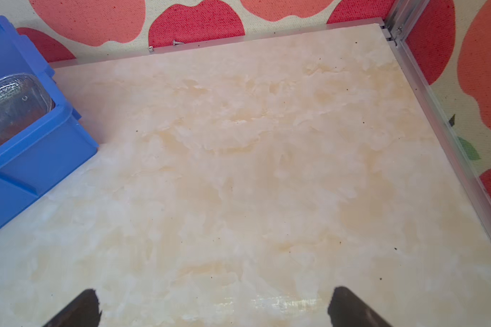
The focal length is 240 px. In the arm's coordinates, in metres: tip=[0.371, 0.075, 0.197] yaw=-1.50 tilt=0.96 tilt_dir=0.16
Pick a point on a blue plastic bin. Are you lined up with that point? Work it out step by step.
Blue plastic bin: at (32, 168)
Spot straight below the gripper: (231, 301)
Gap right in the image: about -0.237 m
Gap up in the image: about 0.135 m
Image right, in the arm's axes = (cos(yaw), sin(yaw)) = (cos(-1.50), sin(-1.50)) = (0.071, -0.997)
Image up, in the arm's axes = (-sin(yaw), cos(yaw)) = (0.997, 0.071)
Move = gap right * image right + gap up * image up = -0.237 * (0.071, -0.997) + 0.135 * (0.997, 0.071) = (0.118, 0.246) m
Goal = tip + move = (0.371, 0.075) + (0.118, 0.246) = (0.489, 0.321) m
Length of the move = sqrt(0.118^2 + 0.246^2) = 0.273 m
Lined up (within 0.02 m)? 0.273 >= 0.02, so no
